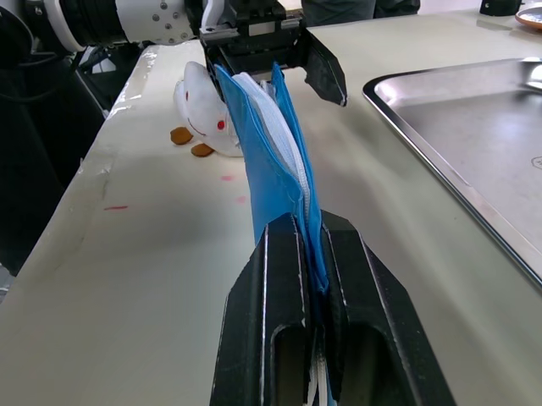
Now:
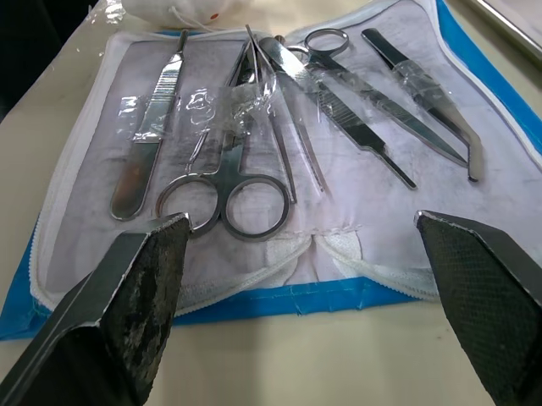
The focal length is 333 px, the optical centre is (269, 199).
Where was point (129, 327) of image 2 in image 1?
on the gripper
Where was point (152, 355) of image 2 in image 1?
on the gripper
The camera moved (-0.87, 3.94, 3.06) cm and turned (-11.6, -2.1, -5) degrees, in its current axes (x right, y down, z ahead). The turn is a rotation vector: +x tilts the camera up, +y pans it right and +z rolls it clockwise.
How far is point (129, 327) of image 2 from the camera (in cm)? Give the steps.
In image 1: it moves with the camera, so can't triangulate
Depth by eye ≈ 6.2 cm
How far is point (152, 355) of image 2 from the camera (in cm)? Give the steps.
In image 1: it moves with the camera, so can't triangulate
Depth by eye ≈ 7.0 cm
